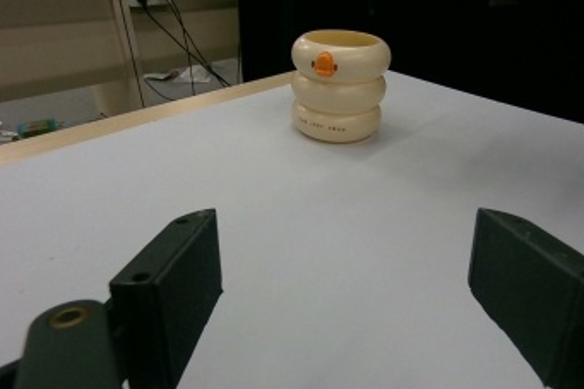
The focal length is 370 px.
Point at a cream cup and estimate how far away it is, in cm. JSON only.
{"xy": [338, 55], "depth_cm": 34.8}
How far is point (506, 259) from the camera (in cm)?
8.9
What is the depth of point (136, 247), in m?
0.262
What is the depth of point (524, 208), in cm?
33.0
